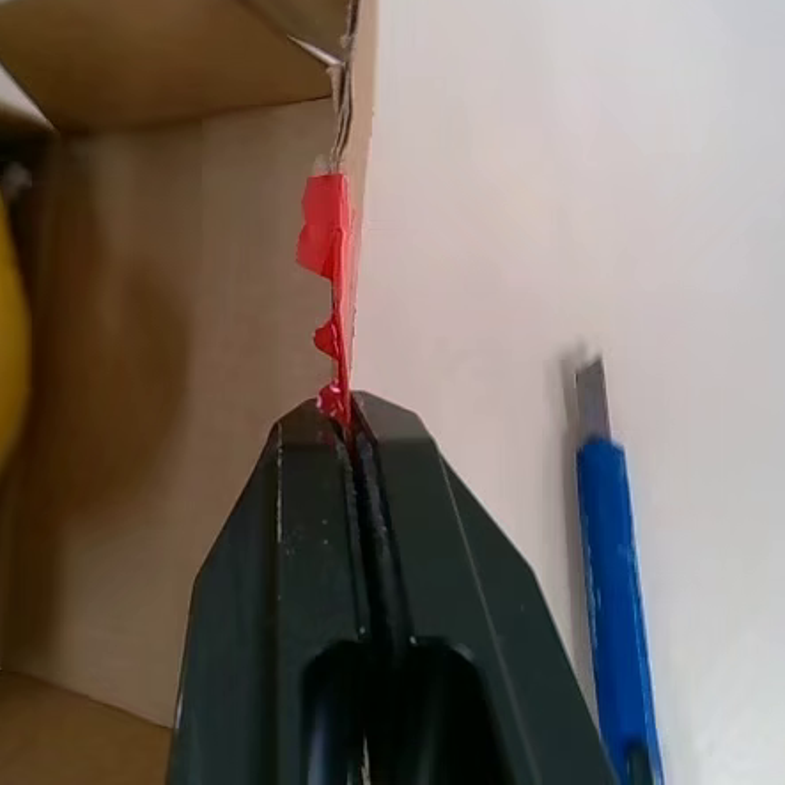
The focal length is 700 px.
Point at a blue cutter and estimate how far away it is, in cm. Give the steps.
Pixel: (619, 601)
Edge pixels: (584, 576), (638, 570)
Apparent span = sqrt((638 - 584)^2 + (576 - 570)^2) = 54 px
Physical span ≈ 1.5 cm
Distance from the camera = focal length * physical span / apparent span = 700 * 1.5 / 54 = 19.4 cm
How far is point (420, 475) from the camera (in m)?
0.071
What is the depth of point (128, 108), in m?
0.192
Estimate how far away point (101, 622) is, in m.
0.183
